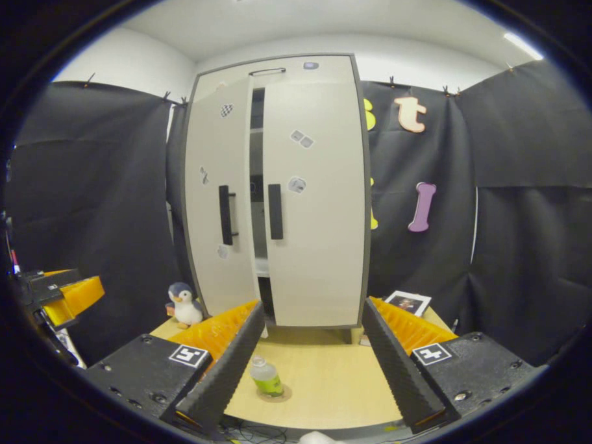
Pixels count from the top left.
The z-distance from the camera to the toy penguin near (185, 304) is 667 millimetres.
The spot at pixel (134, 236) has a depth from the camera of 894 millimetres.
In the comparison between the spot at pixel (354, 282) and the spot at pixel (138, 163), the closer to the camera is the spot at pixel (354, 282).
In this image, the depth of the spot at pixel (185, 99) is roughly 1066 millimetres.
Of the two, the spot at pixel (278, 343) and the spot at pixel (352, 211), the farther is the spot at pixel (278, 343).
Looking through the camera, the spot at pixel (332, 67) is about 454 millimetres away.
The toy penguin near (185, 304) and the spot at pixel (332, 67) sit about 1059 millimetres from each other.
